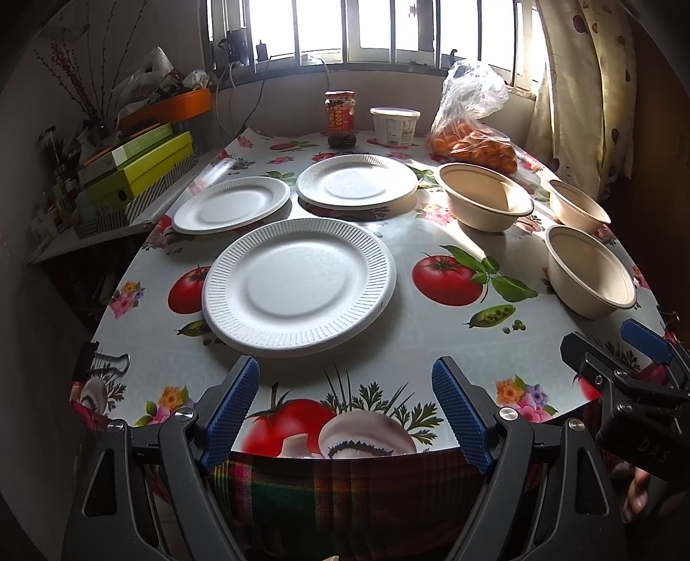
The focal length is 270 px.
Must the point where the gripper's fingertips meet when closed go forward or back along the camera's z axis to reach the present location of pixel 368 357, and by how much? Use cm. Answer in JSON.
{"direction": "forward", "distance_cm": 4.9}

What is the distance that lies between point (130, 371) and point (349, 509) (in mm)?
206

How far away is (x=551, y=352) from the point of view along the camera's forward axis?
6.51 inches

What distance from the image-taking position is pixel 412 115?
1.586 ft

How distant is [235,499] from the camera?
0.11 m

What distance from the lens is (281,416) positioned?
0.15m

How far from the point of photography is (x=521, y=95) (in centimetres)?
55.4

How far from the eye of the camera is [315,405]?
15.7 centimetres

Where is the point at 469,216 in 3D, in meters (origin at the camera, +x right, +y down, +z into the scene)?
(0.141, -0.080, 0.263)

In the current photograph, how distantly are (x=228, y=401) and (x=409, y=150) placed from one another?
605 mm

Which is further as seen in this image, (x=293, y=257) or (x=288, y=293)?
(x=293, y=257)

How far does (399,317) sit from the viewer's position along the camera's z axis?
20.4 cm

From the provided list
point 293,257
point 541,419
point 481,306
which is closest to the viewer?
point 541,419

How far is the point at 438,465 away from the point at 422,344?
88 mm

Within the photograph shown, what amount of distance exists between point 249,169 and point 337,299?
1.340 feet

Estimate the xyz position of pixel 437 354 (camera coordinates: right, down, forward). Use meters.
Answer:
(0.068, 0.047, 0.178)

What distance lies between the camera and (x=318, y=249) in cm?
26.7

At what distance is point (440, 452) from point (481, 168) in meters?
0.35

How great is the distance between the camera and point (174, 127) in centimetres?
50.1

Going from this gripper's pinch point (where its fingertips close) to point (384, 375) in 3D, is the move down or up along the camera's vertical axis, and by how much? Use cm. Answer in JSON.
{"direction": "down", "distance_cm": 2.3}

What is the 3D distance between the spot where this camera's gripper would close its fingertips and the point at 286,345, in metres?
0.06

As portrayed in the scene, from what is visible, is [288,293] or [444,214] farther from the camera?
[444,214]

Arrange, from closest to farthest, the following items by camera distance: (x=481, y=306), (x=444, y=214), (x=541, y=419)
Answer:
(x=541, y=419), (x=481, y=306), (x=444, y=214)

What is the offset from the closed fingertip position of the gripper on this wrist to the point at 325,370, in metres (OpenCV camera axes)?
(-0.012, 0.021, 0.044)

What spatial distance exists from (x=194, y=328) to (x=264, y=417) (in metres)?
0.11

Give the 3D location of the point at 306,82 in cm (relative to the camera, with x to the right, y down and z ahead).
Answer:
(-10.7, -60.6, 59.7)

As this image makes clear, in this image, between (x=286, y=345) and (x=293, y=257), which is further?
(x=293, y=257)
